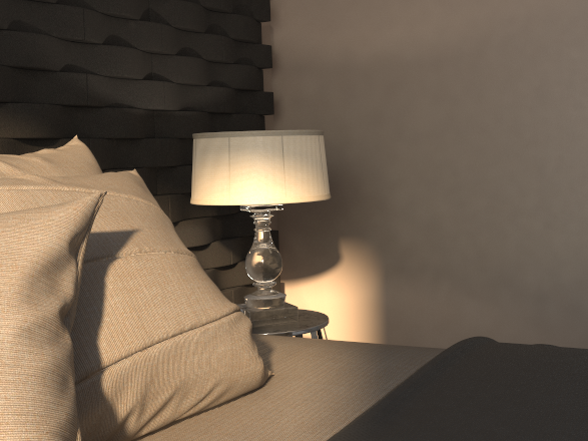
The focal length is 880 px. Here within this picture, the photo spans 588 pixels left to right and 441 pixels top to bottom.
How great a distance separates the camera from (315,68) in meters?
3.88

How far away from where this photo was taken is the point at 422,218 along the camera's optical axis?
371 centimetres

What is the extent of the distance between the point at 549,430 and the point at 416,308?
2.54 m

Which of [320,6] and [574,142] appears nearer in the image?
[574,142]

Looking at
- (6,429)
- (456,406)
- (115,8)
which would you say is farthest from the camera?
(115,8)

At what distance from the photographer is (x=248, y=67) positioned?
142 inches

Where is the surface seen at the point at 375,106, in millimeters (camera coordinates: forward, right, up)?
(3763, 350, 489)

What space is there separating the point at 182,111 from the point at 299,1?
975mm

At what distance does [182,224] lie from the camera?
3.24 metres

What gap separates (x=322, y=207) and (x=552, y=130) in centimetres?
107

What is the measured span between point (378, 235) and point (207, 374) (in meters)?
2.47

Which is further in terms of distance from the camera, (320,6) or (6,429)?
(320,6)

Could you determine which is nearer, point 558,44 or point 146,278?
point 146,278

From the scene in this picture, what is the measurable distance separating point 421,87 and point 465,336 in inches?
41.7

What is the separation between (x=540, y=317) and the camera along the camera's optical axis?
3.50 m

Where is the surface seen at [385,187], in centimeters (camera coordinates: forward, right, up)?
(377, 39, 14)

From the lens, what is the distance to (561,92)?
339cm

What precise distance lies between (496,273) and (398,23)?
1123mm

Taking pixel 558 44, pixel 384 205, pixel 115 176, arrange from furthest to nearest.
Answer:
pixel 384 205, pixel 558 44, pixel 115 176

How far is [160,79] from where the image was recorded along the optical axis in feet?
10.3

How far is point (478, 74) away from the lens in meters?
3.54

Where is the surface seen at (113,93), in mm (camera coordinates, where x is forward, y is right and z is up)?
(2918, -584, 414)

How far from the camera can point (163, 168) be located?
317cm
